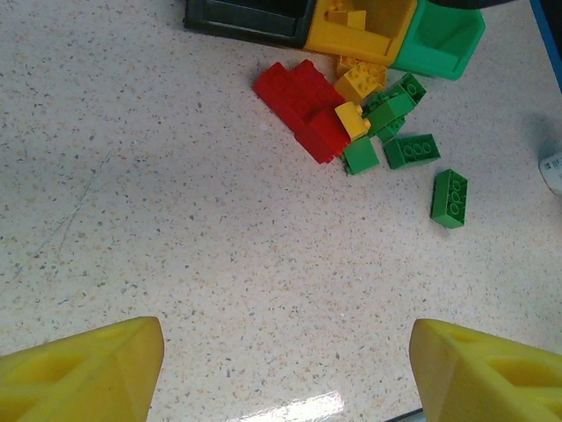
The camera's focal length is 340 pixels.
the depth at the red legos near x=304, y=105 in cm? Just the number. 33.5
Using depth, how far is point x=110, y=133 from the red legos near x=304, y=105 in cm? Just the number. 17.6
Estimate the distance between the camera and point x=261, y=180. (in cm) Just the number. 31.6
How far off is point x=240, y=321 from whoever took this picture in cm? Just the number. 27.4
